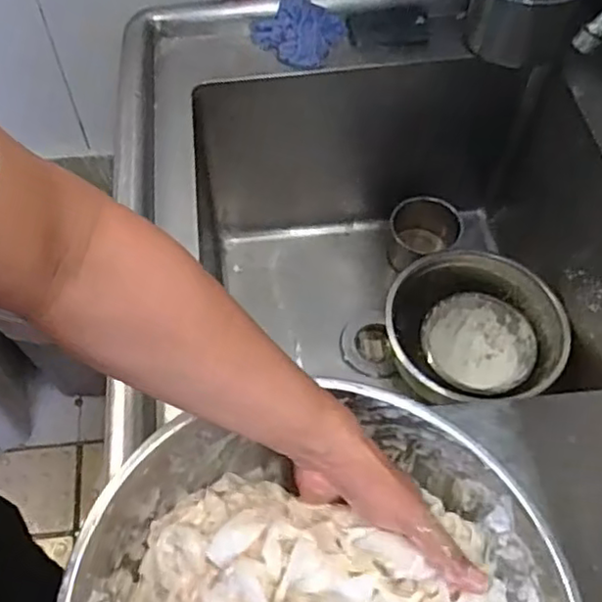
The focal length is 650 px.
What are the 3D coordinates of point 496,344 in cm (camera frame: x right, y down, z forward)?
(30.0, 6.8, 103.8)

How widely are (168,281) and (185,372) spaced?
59mm

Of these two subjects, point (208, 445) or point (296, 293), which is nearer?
point (208, 445)

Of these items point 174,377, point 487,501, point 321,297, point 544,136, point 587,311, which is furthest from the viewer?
point 321,297

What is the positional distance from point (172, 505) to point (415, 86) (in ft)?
2.26

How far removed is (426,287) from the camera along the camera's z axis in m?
1.02

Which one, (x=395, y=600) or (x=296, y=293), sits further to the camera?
(x=296, y=293)

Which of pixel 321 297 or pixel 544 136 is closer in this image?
pixel 544 136

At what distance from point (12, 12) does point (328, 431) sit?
2.502 feet

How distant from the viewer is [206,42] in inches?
35.22

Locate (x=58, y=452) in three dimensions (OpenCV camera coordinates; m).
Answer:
(-0.532, 0.332, 1.377)

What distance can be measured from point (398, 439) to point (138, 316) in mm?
255

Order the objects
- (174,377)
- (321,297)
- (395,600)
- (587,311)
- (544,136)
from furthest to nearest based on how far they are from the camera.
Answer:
(321,297) → (544,136) → (587,311) → (395,600) → (174,377)

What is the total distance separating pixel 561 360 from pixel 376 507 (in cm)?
55.2

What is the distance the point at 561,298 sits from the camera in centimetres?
92.3

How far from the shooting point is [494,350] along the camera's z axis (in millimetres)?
1036

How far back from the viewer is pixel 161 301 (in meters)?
0.39

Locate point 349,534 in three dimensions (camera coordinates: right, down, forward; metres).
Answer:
(0.034, 0.171, 0.476)

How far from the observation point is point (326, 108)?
1.00 meters

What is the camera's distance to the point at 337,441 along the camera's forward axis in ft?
1.53

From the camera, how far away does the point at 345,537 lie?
1.558ft

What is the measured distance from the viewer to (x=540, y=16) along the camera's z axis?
0.81 metres

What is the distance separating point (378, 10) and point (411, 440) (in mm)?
635
